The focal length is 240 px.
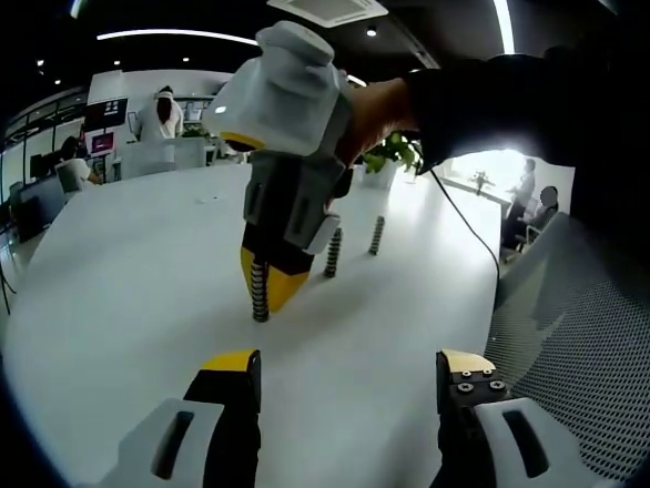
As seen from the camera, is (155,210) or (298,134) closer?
(298,134)

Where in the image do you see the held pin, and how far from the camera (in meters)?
(260, 292), 0.183 meters

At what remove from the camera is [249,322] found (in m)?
0.195

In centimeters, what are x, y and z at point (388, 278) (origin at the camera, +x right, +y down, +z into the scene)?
(8.5, 4.6, 30.0)

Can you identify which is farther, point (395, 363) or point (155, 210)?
point (155, 210)

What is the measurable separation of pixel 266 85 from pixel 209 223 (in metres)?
0.354

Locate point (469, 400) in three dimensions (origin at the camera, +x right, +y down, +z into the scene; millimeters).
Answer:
(51, 56, 57)

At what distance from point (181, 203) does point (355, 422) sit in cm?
54.8

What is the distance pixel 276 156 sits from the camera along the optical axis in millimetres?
164

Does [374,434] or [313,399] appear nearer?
[374,434]

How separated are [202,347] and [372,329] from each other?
15.4 cm

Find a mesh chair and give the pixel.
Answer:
[585, 344]

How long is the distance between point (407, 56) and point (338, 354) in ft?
14.828

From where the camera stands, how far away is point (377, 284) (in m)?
0.286

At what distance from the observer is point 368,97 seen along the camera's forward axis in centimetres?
14.7

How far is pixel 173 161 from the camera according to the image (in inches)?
35.22

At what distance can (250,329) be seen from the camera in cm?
18.7

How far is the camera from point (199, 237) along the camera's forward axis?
332 millimetres

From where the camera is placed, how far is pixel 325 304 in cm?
23.6
